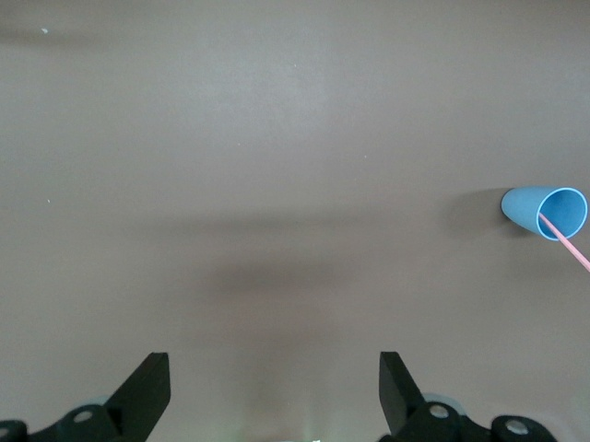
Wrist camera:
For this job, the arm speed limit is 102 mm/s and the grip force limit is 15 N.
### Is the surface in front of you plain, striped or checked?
Plain

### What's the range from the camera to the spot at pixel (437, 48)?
The camera is 54 centimetres from the spot at pixel (437, 48).

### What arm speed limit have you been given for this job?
The arm speed limit for this job is 102 mm/s.

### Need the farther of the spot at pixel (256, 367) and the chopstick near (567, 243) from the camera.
The spot at pixel (256, 367) is the farther one.

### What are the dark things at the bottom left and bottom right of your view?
They are the two black fingers of your gripper.

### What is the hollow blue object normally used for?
Drinking

